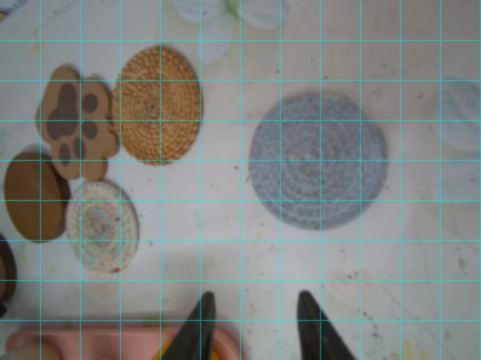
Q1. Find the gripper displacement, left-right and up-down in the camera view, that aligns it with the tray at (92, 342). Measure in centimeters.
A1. 20.9 to the left, 20.5 down

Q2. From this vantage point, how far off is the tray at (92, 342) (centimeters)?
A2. 27.1

